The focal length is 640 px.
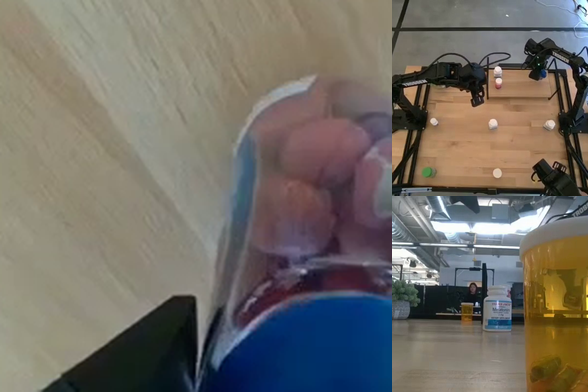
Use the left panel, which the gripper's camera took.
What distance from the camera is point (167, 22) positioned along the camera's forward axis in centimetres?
14.1

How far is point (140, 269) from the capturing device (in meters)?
0.174

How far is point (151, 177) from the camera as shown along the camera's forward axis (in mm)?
160

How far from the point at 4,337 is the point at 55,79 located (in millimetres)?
79

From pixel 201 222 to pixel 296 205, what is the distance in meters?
0.069

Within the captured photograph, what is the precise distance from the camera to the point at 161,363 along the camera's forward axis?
0.270 feet

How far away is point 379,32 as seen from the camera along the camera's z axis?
143 millimetres

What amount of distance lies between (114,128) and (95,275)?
0.143ft

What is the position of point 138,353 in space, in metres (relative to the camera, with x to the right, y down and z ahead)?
(-0.007, 0.020, 0.082)

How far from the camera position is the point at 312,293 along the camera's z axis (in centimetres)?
8.2

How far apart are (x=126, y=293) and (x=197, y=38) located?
0.241 feet

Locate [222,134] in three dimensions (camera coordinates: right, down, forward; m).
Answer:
(0.007, -0.015, 0.153)

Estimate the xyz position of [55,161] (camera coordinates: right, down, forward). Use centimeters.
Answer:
(-3.3, -0.8, 15.7)

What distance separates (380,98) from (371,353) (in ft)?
0.280

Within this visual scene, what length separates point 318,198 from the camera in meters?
0.100

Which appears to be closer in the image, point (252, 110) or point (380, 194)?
point (380, 194)

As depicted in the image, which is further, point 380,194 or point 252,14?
point 252,14

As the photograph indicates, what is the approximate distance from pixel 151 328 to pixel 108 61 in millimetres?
73

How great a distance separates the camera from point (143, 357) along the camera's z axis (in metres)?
0.082

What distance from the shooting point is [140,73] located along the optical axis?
14.6 centimetres
